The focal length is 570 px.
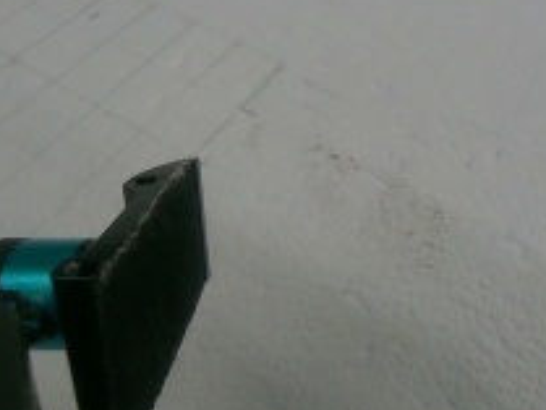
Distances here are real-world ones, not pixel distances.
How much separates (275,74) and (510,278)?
0.324 feet

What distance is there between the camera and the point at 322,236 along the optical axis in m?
0.155

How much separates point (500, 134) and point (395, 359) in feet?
0.262

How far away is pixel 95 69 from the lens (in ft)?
0.641

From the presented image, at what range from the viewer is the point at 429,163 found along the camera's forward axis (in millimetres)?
166

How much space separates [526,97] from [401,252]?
7.4 centimetres

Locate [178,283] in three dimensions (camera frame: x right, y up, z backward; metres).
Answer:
(-0.014, -0.012, -0.093)

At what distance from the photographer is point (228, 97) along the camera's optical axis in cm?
18.5

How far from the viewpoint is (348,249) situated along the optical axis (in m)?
0.152

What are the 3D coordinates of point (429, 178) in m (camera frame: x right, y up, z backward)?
(0.046, 0.008, -0.163)

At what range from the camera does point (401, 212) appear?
0.157m

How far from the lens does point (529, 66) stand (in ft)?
0.608

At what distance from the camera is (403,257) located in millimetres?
149

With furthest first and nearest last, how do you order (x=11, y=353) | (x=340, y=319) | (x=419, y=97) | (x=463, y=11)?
(x=463, y=11) → (x=419, y=97) → (x=340, y=319) → (x=11, y=353)

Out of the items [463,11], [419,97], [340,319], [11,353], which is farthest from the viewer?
[463,11]

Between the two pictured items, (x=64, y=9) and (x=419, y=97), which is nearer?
(x=419, y=97)

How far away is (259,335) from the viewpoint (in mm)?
141

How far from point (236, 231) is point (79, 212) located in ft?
0.144

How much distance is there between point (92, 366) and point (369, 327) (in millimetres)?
84

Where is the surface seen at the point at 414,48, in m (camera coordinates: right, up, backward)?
(0.050, 0.055, -0.193)

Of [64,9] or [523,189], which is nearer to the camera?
[523,189]

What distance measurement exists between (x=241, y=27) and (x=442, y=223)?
103 mm

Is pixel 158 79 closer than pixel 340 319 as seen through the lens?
No
